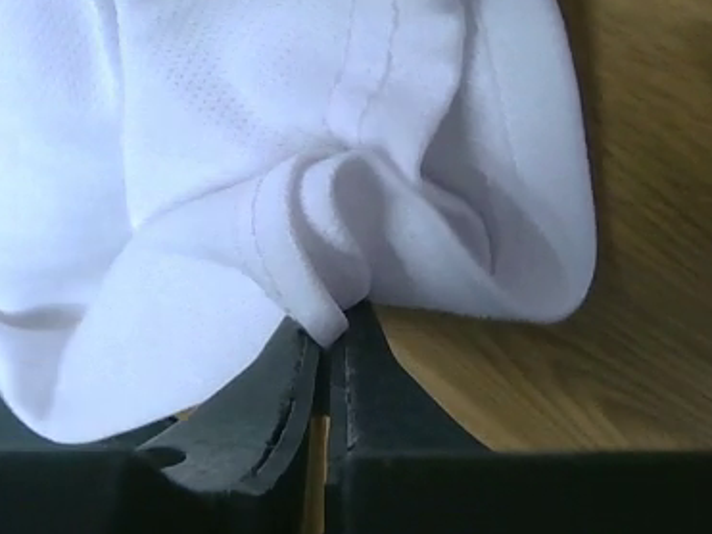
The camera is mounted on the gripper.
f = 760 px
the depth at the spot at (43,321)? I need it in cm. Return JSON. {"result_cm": 20.7}
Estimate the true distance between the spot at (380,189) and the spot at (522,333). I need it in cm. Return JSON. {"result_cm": 4.2}
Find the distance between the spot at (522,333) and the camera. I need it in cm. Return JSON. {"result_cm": 13.5}
